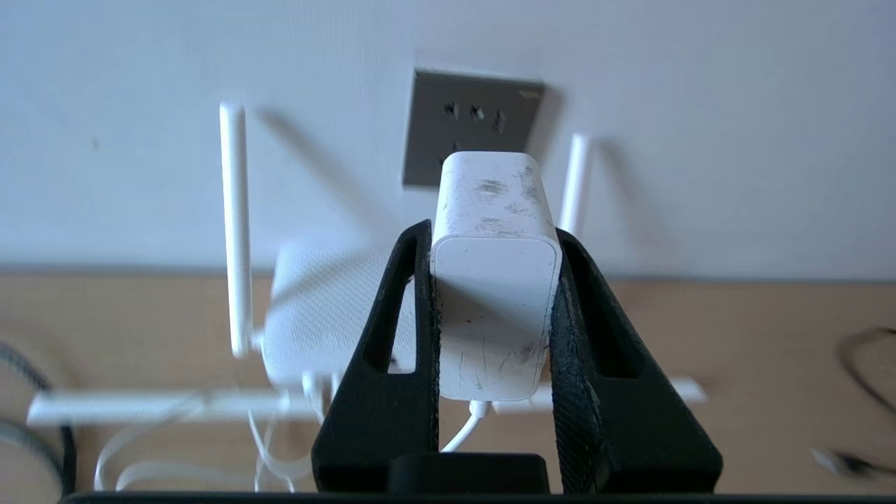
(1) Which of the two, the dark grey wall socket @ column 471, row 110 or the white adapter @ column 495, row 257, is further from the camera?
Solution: the dark grey wall socket
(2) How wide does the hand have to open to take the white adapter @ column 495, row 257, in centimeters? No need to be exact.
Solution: Around 3 centimeters across.
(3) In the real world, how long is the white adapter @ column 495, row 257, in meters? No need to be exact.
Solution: Around 0.07 meters, longest side.
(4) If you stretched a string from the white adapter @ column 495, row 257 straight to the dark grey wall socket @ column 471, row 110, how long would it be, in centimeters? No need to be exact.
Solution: Looks like 23 centimeters.
